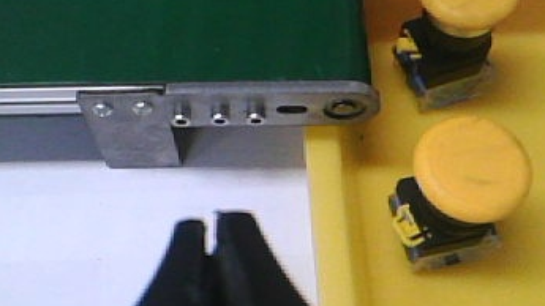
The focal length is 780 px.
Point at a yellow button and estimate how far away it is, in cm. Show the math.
Location: (471, 166)
Endpoints: (435, 205), (507, 133)
Apparent size = √((507 - 435)² + (205 - 133)²) = 102 px
Real size ≈ 3.6 cm
Depth = focal length × real size / apparent size = 780 × 3.6 / 102 = 27.5 cm
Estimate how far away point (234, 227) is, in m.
0.107
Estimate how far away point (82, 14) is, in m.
0.312
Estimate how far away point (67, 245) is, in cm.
33.8
